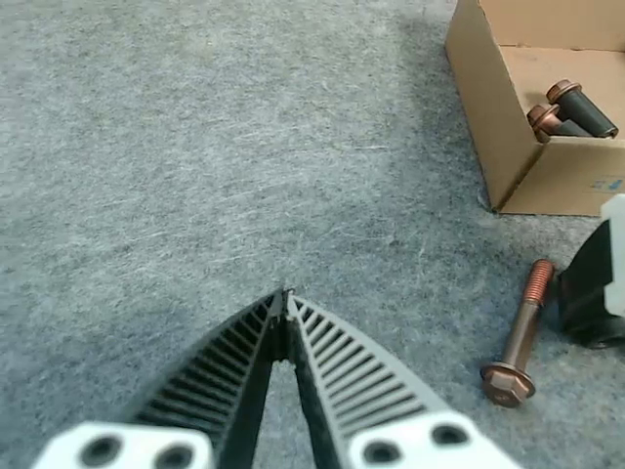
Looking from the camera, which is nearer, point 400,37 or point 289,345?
point 289,345

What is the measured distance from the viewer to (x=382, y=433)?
0.076 m

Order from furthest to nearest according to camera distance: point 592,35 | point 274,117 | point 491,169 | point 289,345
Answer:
1. point 592,35
2. point 274,117
3. point 491,169
4. point 289,345

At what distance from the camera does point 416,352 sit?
0.606 feet

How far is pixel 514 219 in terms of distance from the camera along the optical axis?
227mm

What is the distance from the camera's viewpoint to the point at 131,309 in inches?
7.43

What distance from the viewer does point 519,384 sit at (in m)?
0.169

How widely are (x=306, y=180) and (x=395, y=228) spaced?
0.054m

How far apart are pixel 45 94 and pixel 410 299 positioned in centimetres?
23.9

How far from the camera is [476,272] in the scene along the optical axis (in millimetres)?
208

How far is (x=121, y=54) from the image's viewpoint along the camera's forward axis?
11.19 inches

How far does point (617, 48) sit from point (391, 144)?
0.644 ft

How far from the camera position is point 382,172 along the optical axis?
0.788 feet

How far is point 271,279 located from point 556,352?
4.97 inches

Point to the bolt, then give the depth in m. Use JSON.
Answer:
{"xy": [520, 332], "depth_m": 0.183}

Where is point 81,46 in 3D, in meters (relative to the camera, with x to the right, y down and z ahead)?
(-0.150, -0.123, 0.287)

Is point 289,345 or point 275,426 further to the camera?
point 275,426

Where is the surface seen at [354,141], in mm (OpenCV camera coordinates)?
(24, -54, 252)
